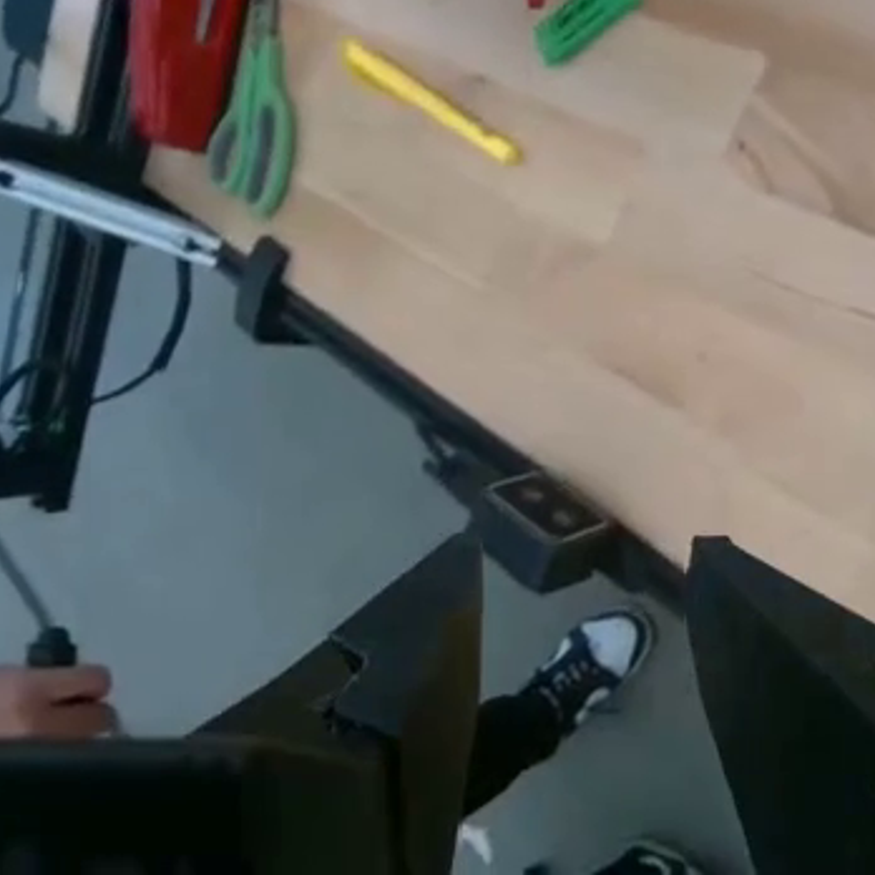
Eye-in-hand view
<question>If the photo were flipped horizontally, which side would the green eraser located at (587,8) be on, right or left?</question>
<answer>Left.</answer>
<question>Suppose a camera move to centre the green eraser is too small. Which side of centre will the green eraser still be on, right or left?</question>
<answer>Right.</answer>
